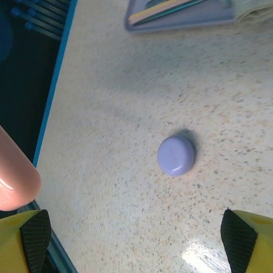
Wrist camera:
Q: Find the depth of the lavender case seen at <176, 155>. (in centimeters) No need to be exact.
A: I'd say 26cm.
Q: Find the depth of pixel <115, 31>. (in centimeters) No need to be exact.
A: I'd say 44cm.
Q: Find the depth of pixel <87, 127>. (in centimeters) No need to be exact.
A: I'd say 46cm.
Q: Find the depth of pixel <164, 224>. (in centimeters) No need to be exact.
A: I'd say 28cm.
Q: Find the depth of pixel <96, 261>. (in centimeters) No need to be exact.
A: I'd say 37cm.
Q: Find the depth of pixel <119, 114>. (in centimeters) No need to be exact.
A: I'd say 39cm.
